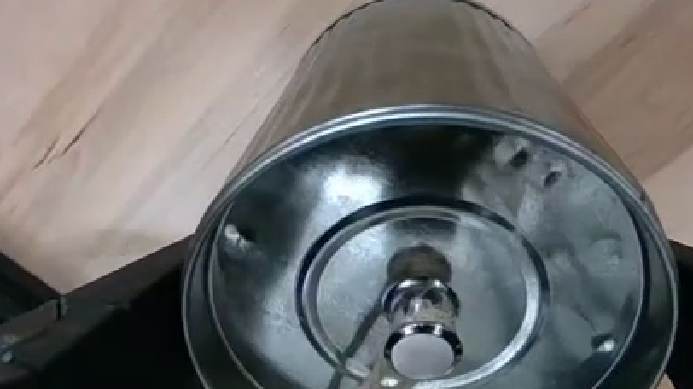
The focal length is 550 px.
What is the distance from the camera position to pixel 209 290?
0.090 metres

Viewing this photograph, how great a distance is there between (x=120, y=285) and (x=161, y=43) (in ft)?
0.360

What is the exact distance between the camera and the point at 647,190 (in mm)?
178

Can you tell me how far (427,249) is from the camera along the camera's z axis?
3.25 inches

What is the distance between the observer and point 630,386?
0.285 ft

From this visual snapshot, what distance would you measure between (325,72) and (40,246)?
0.537 feet

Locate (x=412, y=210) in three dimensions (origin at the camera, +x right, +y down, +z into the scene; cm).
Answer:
(1.0, 0.2, 8.1)

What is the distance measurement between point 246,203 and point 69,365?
30 mm

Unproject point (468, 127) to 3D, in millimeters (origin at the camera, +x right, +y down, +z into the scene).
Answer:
(16, -9, 72)

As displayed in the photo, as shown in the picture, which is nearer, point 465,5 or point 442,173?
point 442,173

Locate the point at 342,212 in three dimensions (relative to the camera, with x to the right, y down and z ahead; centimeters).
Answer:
(-0.1, 0.3, 8.2)

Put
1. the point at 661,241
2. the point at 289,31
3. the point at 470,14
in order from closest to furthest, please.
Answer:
the point at 661,241 < the point at 470,14 < the point at 289,31

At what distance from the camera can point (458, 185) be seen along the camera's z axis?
78 mm

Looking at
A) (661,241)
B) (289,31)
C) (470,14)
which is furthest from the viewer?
(289,31)

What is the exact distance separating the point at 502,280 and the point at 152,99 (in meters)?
0.138

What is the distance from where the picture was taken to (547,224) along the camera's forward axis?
0.079m

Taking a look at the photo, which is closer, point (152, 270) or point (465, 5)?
point (152, 270)

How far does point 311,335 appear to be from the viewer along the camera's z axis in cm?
9.1

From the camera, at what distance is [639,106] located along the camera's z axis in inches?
6.50

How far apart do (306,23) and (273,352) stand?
4.11 inches

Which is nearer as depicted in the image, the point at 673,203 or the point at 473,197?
the point at 473,197

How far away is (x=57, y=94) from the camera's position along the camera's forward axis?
0.603 ft

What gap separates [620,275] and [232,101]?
131 mm
